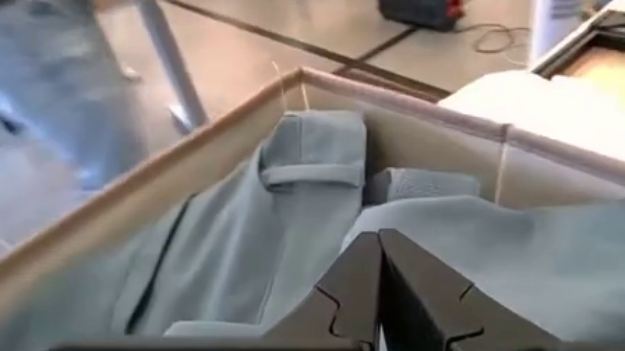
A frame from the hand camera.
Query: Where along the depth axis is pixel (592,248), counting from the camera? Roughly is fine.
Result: 7 in
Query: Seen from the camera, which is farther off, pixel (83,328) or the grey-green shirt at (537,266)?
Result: Pixel (83,328)
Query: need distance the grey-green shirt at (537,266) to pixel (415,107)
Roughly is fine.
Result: 4 in
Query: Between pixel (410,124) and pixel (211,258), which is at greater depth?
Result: Pixel (410,124)
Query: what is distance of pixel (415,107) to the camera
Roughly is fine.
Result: 10 in
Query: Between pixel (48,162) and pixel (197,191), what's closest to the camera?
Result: Pixel (197,191)
